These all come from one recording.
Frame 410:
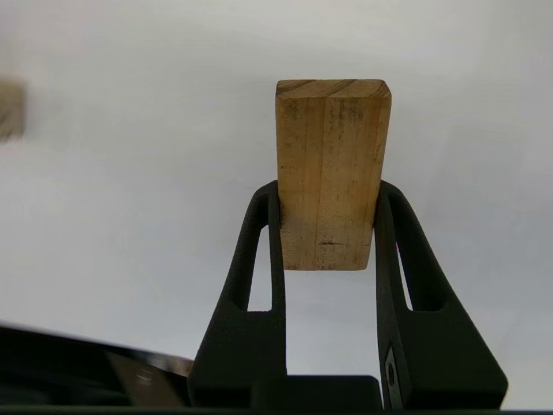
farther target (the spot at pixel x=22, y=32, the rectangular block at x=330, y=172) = The spot at pixel x=22, y=32
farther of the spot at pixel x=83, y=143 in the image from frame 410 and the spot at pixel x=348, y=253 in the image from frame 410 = The spot at pixel x=83, y=143 in the image from frame 410
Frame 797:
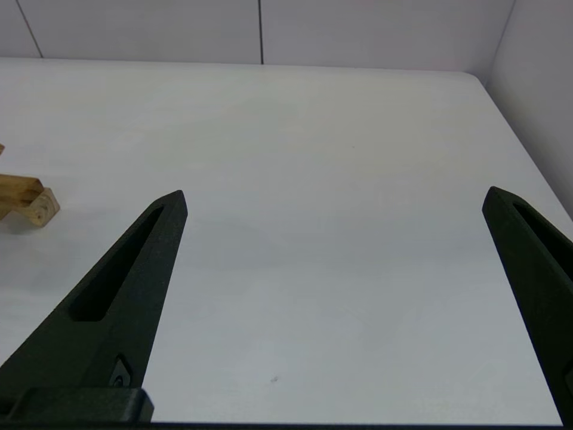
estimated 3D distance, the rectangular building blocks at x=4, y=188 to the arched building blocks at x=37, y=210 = 1.2 in
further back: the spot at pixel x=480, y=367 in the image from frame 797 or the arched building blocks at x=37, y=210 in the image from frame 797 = The arched building blocks at x=37, y=210 in the image from frame 797
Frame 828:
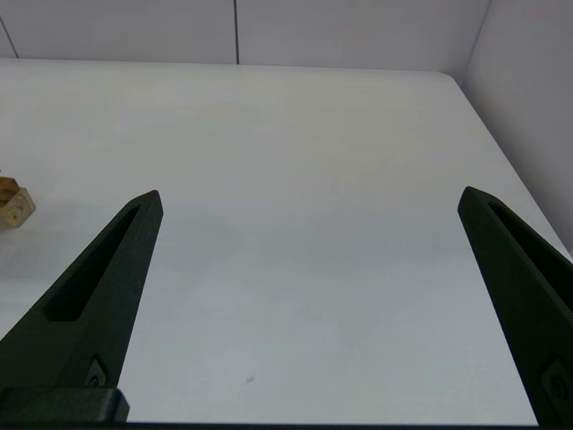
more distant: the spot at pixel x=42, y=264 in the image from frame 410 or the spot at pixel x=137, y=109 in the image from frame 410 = The spot at pixel x=42, y=264 in the image from frame 410
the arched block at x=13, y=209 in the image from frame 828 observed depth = 14.0 in
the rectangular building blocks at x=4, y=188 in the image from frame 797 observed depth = 14.0 in
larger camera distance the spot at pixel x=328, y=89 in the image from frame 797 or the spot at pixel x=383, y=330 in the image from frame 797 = The spot at pixel x=328, y=89 in the image from frame 797
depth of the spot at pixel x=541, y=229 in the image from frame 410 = 10.4 in
